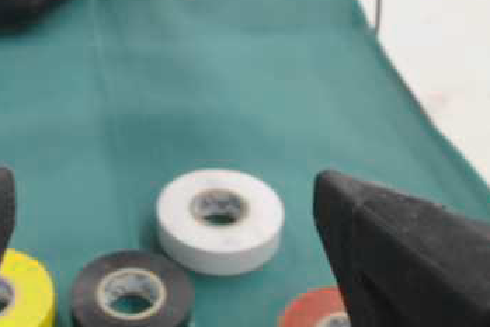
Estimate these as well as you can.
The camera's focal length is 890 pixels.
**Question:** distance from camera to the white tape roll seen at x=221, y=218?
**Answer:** approx. 56.0 centimetres

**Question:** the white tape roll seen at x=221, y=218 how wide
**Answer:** approx. 7.4 centimetres

